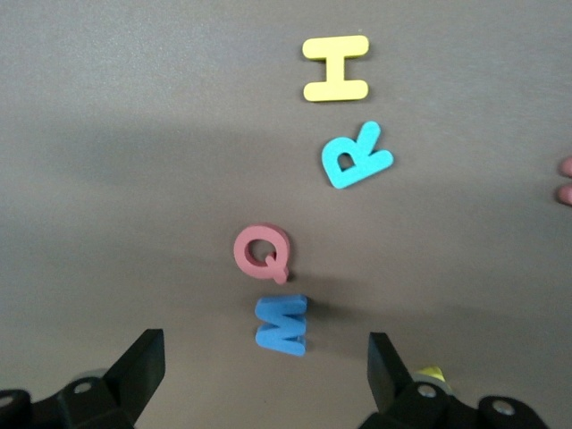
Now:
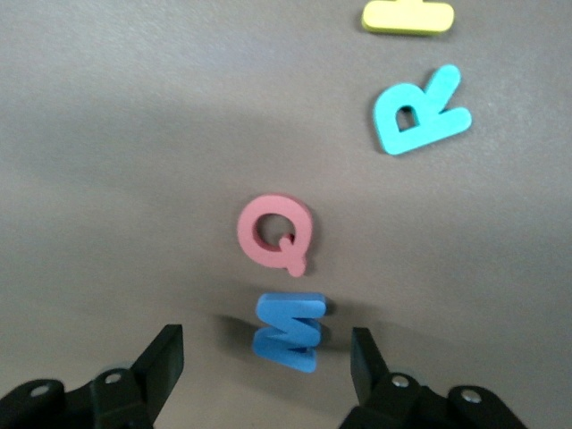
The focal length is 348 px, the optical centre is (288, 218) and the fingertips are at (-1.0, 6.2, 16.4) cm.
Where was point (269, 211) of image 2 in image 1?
[255, 237]
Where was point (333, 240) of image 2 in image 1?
[306, 253]
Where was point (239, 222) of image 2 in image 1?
[234, 247]
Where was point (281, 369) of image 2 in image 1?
[278, 354]
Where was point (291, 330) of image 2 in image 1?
[283, 324]
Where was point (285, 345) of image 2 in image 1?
[280, 336]
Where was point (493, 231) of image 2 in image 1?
[423, 238]
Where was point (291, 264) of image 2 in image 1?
[276, 275]
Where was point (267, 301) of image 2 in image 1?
[263, 304]
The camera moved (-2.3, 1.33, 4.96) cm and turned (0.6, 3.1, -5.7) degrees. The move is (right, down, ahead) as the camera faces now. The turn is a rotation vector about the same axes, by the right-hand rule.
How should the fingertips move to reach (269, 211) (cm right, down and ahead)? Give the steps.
Match in image 1: (255, 237)
Lens distortion: small
Corrected for the turn = (255, 237) rotated by (-0.6, -3.1, 5.7) degrees = (234, 236)
Disparity in x = 234 − 269 = -35 px
Pixels from centre = 234 − 288 = -54 px
Depth = (focal length × move right − pixels from centre × move ahead) ÷ disparity = (348 × (-2.3) − (-54) × 4.96) ÷ (-35) = (-800.4 − (-267.84)) ÷ (-35) = -532.56 ÷ (-35) = 15.2 cm
Right of the camera = (x − centre x) × depth ÷ focal length = (269 − 288) × 15.2 ÷ 348 = -0.8 cm
Down from the camera = (y − centre y) × depth ÷ focal length = (211 − 218) × 15.2 ÷ 348 = -0.3 cm
Offset = (right, down, depth) − fingertips = (-0.8, -0.3, 15.2) − (-1.0, 6.2, 16.4) = (0.2, -6.5, -1.2) cm
Is that point where the fingertips would close? no
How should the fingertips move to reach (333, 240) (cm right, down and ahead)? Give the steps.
Match in image 1: (306, 253)
Lens distortion: small
Corrected for the turn = (306, 253) rotated by (-0.6, -3.1, 5.7) degrees = (283, 257)
Disparity in x = 283 − 333 = -50 px
Pixels from centre = 283 − 288 = -5 px
Depth = (focal length × move right − pixels from centre × move ahead) ÷ disparity = (348 × (-2.3) − (-5) × 4.96) ÷ (-50) = (-800.4 − (-24.8)) ÷ (-50) = -775.6 ÷ (-50) = 15.5 cm
Right of the camera = (x − centre x) × depth ÷ focal length = (333 − 288) × 15.5 ÷ 348 = 2.0 cm
Down from the camera = (y − centre y) × depth ÷ focal length = (240 − 218) × 15.5 ÷ 348 = 1.0 cm
Offset = (right, down, depth) − fingertips = (2.0, 1.0, 15.5) − (-1.0, 6.2, 16.4) = (3.0, -5.2, -0.9) cm
Is that point where the fingertips would close? no
